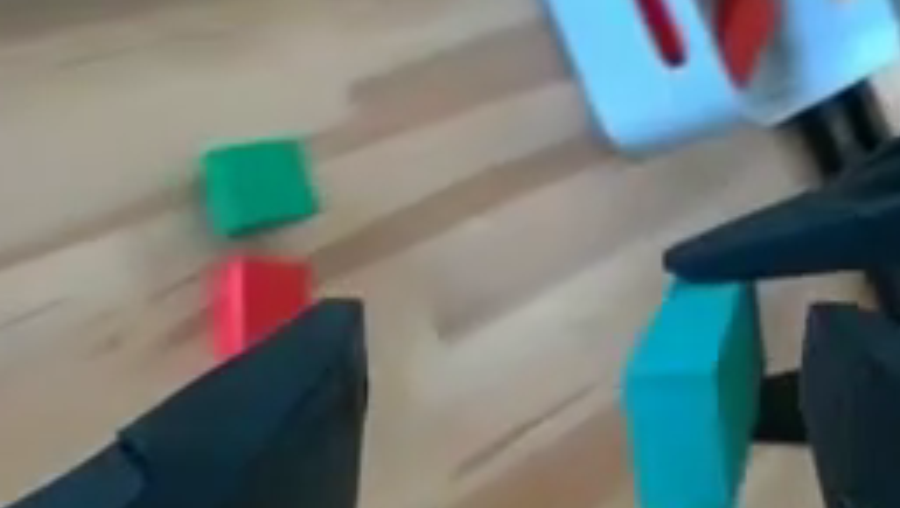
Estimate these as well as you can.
direction to move the green block @ column 257, row 169 to reach the red block @ column 747, row 12, left or right: right
toward the red block @ column 747, row 12, the camera-relative depth direction for the green block @ column 257, row 169: farther
In image terms, the vertical direction the red block @ column 747, row 12 must move to reach the green block @ column 257, row 169 is down.
